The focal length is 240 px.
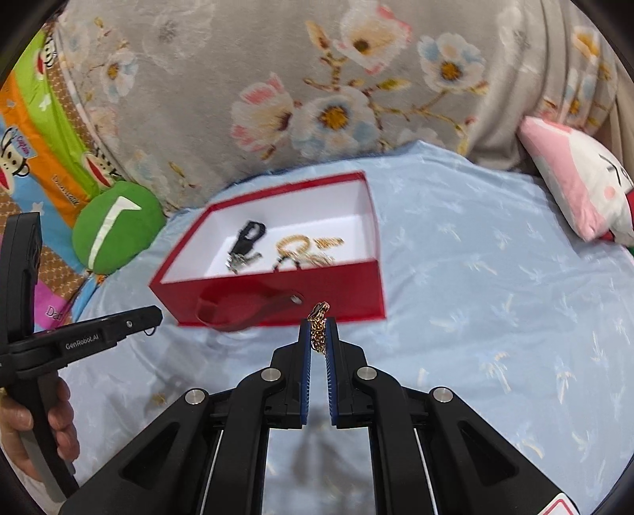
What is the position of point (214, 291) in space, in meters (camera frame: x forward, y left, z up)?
(0.284, 0.129, -0.032)

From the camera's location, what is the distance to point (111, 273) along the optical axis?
1.948ft

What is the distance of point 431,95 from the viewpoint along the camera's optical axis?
0.421 metres

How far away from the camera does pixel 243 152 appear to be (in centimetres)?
58.1

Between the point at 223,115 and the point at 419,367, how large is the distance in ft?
2.094

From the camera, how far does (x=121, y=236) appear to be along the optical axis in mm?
597

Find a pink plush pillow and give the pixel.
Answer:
(575, 186)

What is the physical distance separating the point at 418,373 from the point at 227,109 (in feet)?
2.090

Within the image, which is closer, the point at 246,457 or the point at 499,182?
the point at 246,457

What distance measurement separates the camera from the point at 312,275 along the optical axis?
0.248 metres

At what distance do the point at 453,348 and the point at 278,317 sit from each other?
213 millimetres

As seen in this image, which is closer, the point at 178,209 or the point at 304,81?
the point at 304,81

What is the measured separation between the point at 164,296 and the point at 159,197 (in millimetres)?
569

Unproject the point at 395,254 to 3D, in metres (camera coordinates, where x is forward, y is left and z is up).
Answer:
(0.362, -0.117, 0.018)

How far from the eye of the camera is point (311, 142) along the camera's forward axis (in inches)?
22.21

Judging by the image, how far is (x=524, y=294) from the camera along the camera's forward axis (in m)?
0.242

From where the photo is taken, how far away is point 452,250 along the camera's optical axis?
339 millimetres

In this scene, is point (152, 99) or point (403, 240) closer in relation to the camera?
point (403, 240)
